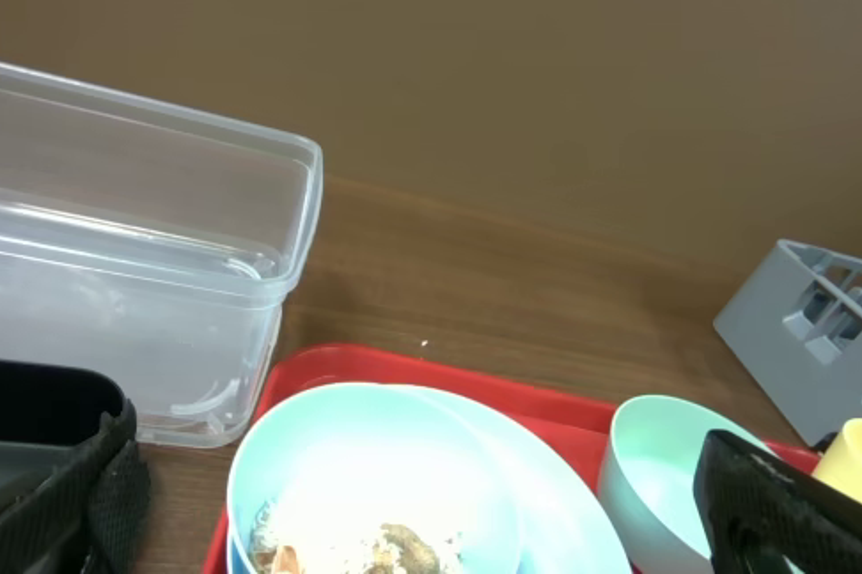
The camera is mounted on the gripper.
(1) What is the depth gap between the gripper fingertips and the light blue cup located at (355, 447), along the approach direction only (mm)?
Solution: Roughly 137 mm ahead of the tips.
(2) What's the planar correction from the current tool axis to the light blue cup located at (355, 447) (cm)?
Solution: You'd move 3.1 cm left and 13.1 cm down.
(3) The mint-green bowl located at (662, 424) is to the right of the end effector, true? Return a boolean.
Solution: true
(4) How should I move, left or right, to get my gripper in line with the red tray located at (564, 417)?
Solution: My answer: right.
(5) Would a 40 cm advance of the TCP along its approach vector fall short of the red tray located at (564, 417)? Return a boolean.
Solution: false
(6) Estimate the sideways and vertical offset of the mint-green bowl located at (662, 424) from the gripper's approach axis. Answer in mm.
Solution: It's 148 mm right and 175 mm down.
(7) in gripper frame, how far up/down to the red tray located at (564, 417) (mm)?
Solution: Move the gripper 186 mm down.
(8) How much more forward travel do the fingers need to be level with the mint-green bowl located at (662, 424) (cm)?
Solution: 20.0 cm in the pointing direction.
